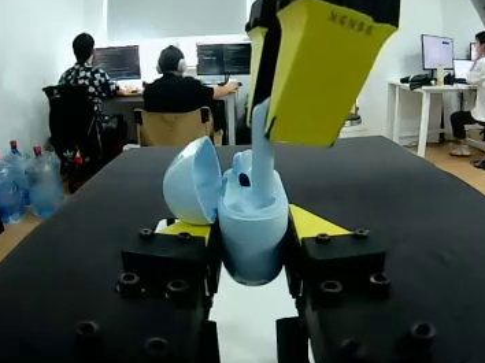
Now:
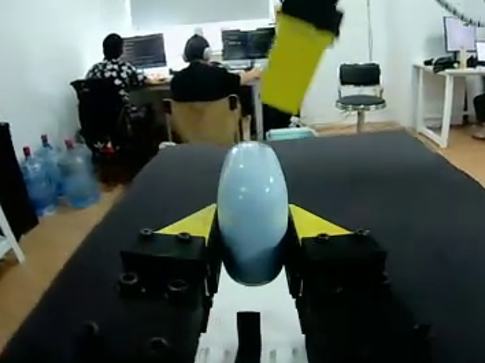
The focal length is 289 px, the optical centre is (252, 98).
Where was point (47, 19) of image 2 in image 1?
[23, 22]
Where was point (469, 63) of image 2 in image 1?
[446, 80]
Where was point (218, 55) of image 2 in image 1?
[192, 70]
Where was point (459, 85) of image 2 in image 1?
[436, 102]
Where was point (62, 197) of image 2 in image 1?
[28, 206]
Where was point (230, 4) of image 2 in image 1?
[207, 18]
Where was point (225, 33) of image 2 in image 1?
[200, 48]
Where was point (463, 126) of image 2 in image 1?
[440, 144]
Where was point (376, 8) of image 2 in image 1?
hidden
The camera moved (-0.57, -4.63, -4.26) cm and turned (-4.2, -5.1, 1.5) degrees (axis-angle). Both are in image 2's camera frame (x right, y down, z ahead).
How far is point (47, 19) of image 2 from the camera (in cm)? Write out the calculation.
Match in image 1: (23, 22)
Lens distortion: too large to triangulate
Depth ≈ 195.2 cm
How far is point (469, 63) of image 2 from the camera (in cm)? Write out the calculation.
Match in image 1: (446, 80)
Lens distortion: too large to triangulate
Depth ≈ 214.5 cm
